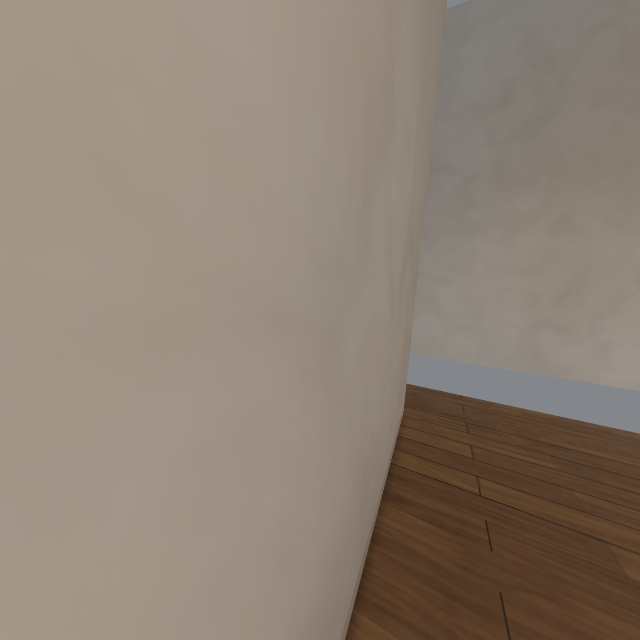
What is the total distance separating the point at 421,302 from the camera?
10.823ft

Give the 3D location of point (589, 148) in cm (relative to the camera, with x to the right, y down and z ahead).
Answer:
(275.8, -175.5, 238.8)

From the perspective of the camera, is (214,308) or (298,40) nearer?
(214,308)

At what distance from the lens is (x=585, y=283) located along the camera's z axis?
2.54m

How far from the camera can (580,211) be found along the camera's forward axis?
2.48 meters

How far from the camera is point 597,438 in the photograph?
5.504ft

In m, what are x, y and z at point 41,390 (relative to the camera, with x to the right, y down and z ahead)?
(-0.107, 0.027, 0.089)

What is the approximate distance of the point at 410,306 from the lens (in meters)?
1.45

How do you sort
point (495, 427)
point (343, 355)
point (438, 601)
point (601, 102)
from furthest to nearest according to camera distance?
point (601, 102) > point (495, 427) > point (438, 601) > point (343, 355)

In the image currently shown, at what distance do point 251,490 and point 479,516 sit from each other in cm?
141.1

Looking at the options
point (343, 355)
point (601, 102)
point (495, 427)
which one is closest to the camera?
point (343, 355)

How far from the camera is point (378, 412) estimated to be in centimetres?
80.0

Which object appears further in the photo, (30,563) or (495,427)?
(495,427)

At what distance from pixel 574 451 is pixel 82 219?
2459 mm

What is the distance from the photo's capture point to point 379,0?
0.37 meters

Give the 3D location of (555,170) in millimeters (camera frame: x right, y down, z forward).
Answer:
(2542, -1614, 2519)

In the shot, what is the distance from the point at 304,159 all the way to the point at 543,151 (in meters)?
3.76

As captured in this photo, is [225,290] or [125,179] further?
[225,290]

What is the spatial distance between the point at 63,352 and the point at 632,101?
14.080ft

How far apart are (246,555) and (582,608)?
4.414 feet

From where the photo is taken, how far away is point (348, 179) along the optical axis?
1.109ft

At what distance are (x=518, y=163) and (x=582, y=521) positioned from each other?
3.29m

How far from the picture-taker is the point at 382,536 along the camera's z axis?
0.99 m
